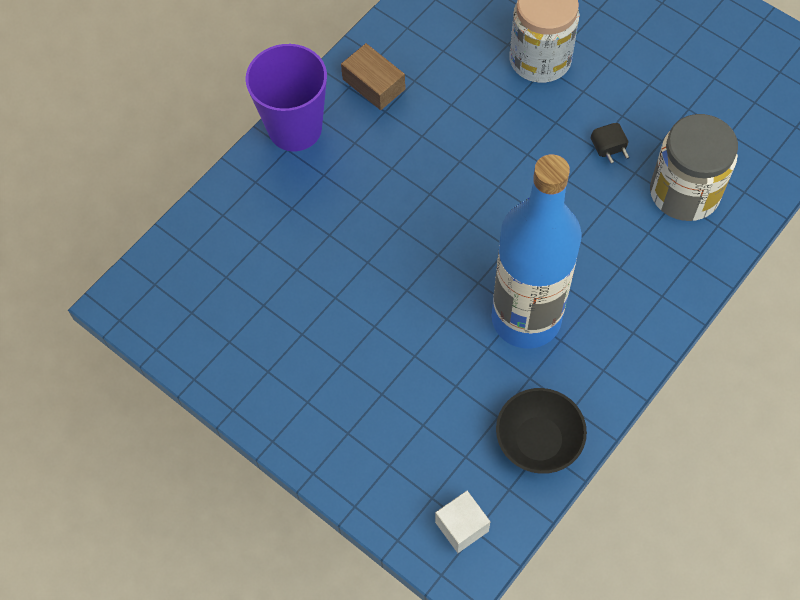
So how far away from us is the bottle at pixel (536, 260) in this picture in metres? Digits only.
1.15
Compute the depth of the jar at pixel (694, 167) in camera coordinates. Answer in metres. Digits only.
1.29
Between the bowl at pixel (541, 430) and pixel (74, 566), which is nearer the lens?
bowl at pixel (541, 430)
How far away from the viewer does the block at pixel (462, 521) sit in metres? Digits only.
1.20
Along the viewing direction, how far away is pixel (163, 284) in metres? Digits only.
1.36
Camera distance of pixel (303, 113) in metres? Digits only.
1.35
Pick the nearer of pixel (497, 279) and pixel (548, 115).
pixel (497, 279)
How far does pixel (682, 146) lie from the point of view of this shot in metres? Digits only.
1.30
